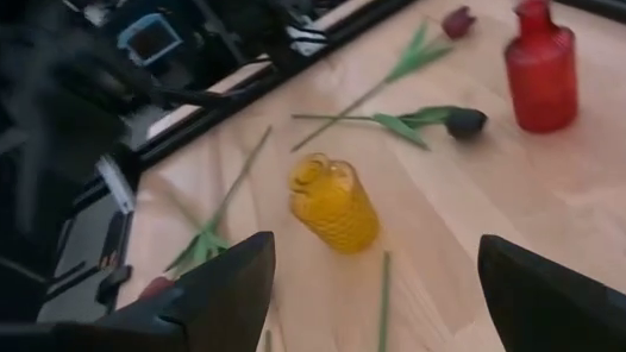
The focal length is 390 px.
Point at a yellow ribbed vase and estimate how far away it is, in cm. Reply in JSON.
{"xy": [332, 207], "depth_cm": 34.4}
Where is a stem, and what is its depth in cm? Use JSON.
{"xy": [380, 87], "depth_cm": 57.2}
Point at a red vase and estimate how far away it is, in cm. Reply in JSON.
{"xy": [540, 51], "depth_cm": 33.1}
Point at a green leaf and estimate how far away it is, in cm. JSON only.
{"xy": [390, 120], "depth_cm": 49.6}
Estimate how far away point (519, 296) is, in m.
0.085
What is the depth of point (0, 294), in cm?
207.8
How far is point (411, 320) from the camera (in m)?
0.324
